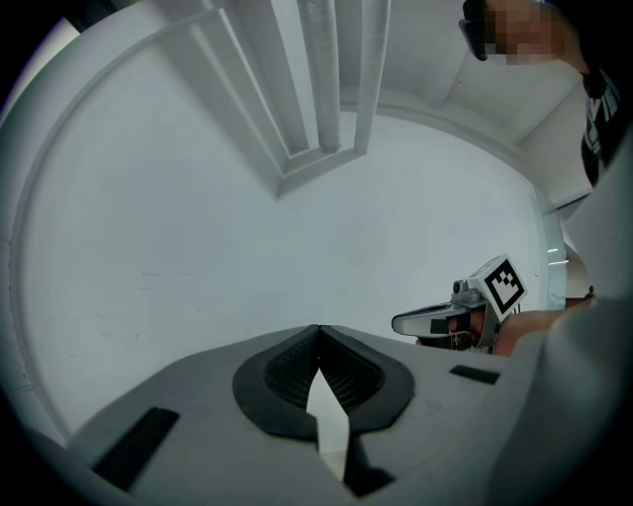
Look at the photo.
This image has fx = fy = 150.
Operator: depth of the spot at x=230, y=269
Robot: about 602 mm
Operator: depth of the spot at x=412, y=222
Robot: about 775 mm
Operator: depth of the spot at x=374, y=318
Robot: about 719 mm
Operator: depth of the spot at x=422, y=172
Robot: about 817 mm
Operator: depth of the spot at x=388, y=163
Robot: about 859 mm
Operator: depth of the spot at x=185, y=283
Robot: about 381 mm
